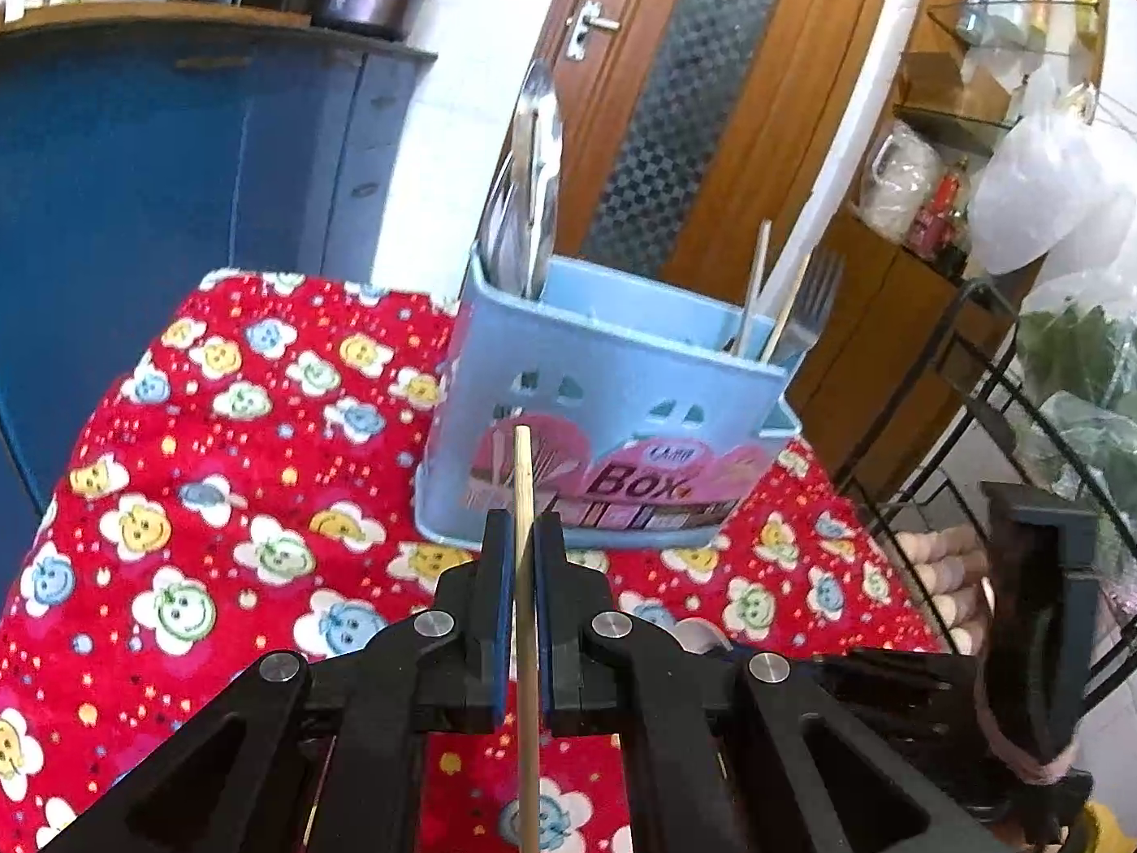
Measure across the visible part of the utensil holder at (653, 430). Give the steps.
Physical size ≈ 14.4 cm
Edges: (584, 547), (650, 281)
Size in the image = √((650 − 584)² + (547 − 281)²) = 274 px
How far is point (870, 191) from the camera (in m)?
0.990
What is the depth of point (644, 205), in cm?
132.3
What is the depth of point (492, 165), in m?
1.312
